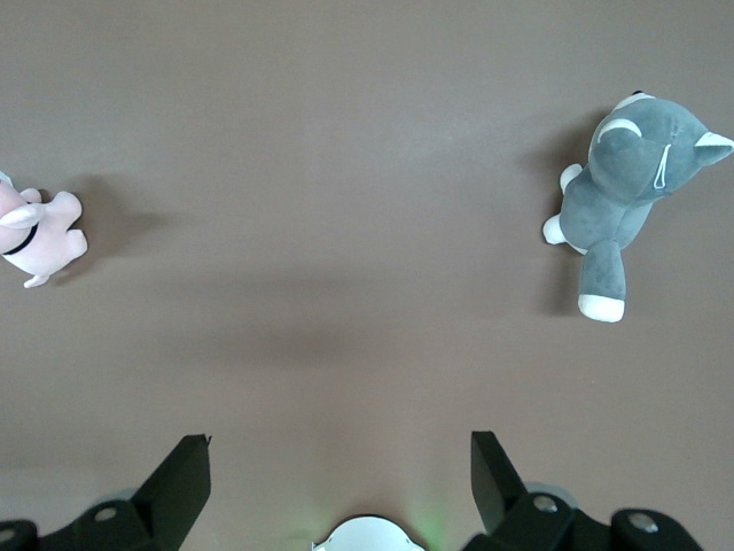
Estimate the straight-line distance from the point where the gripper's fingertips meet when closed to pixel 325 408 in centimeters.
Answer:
54.7

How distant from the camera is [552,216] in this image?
0.626m

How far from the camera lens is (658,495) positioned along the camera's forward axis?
27.56 inches

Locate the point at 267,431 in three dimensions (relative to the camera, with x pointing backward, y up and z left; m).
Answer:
(-0.698, -0.242, 0.161)

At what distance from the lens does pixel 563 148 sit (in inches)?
23.97

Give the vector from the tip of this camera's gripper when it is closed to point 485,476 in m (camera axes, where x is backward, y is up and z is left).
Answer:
(0.035, 0.001, -0.045)

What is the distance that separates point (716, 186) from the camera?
612 mm

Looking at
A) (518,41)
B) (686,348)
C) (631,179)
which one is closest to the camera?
(631,179)

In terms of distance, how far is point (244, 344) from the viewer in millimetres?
674

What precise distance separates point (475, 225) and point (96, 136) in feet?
1.811

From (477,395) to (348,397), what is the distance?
19.9cm

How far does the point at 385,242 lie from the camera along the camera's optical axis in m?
0.640

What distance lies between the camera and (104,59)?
60.5cm

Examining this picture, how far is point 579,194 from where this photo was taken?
1.829ft

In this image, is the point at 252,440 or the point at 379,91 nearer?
the point at 379,91

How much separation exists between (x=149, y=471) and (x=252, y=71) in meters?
0.639

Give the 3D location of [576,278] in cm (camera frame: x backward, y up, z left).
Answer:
(-64.1, -0.2, -30.0)

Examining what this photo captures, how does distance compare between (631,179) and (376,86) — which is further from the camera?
(376,86)

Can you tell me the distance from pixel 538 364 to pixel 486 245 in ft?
0.655

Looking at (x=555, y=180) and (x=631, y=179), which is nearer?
(x=631, y=179)

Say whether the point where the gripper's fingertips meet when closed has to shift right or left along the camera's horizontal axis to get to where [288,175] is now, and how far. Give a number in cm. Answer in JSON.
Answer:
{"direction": "left", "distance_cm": 10.4}

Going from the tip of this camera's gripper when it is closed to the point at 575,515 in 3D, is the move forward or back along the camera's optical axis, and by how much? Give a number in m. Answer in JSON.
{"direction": "back", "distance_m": 0.065}

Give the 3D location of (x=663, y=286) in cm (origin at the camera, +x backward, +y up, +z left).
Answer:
(-63.9, -1.3, -42.7)

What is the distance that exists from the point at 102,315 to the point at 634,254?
2.605 ft

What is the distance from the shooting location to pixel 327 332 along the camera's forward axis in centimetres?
66.7

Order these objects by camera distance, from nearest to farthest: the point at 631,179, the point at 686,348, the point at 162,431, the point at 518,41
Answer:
the point at 631,179, the point at 518,41, the point at 686,348, the point at 162,431

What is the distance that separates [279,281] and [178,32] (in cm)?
36.6
